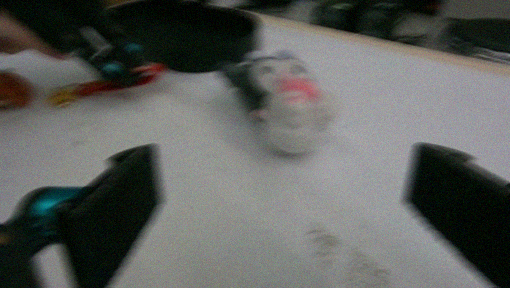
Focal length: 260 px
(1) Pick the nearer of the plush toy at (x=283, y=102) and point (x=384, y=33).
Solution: The plush toy at (x=283, y=102)
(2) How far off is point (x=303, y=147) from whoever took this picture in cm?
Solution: 19.1cm
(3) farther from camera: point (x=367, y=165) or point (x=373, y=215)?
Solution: Point (x=367, y=165)
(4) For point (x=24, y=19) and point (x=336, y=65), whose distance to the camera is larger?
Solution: Point (x=336, y=65)
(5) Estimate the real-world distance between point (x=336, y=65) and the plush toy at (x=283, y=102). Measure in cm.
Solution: 18.1cm
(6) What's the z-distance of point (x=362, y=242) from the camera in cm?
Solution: 15.3cm
